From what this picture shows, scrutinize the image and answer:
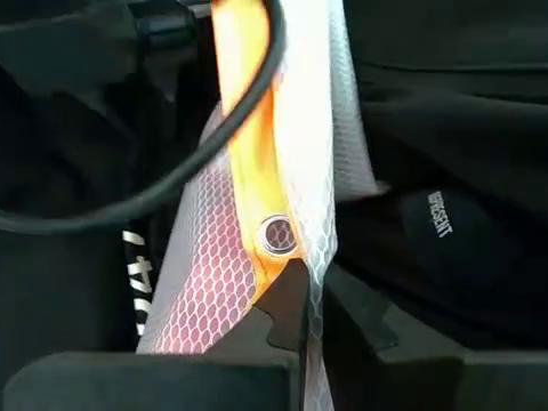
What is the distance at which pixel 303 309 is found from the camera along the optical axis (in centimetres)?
7.3

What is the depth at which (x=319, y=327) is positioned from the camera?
9.2 centimetres

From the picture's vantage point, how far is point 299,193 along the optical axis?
0.330ft

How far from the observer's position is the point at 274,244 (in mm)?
107

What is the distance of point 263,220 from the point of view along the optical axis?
0.108 meters

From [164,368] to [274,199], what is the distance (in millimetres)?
77

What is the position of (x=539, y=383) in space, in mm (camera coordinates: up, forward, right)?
(-17, 35, 25)

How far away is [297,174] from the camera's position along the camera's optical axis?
10.1 cm

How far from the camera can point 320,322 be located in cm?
9.1

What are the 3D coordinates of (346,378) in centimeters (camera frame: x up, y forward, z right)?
(-3.4, 7.3, 1.4)

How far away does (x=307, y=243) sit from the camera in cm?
9.7

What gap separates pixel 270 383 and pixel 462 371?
0.062ft

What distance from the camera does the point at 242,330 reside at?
0.064 meters

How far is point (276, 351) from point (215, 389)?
0.077ft

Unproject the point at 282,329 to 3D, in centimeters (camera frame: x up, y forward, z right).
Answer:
(-2.2, 6.4, 0.1)
